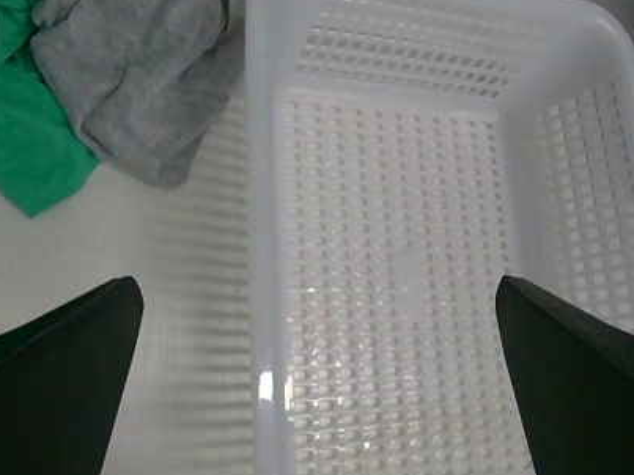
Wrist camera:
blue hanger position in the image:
Not in this picture.
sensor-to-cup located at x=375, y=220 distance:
Not in this picture.
farther of the surface at x=84, y=189 and the white plastic basket located at x=265, y=147:
The surface at x=84, y=189.
the surface at x=187, y=269 z distance from camera:
15 in.
